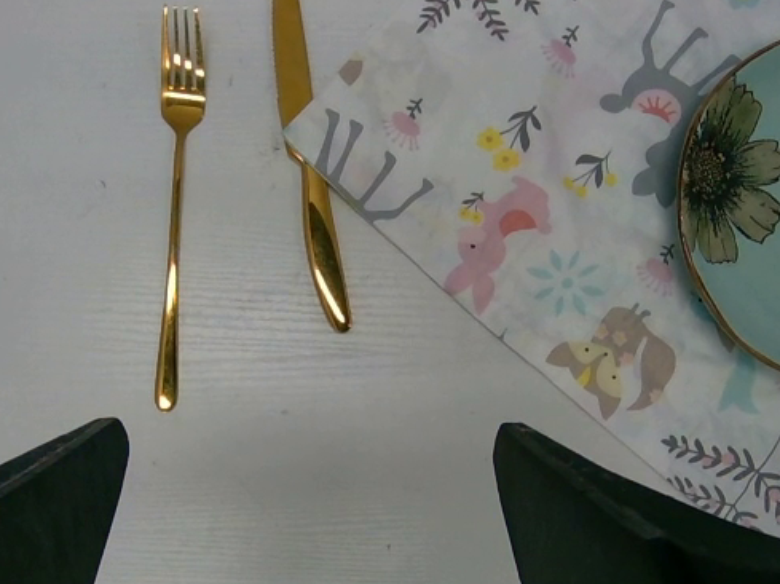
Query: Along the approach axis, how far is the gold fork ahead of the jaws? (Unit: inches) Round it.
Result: 10 inches
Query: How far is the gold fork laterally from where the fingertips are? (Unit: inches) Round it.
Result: left 3 inches
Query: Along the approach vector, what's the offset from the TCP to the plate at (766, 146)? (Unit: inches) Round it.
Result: 9 inches
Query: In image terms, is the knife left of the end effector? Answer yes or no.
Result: yes
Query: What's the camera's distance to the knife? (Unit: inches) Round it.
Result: 13 inches
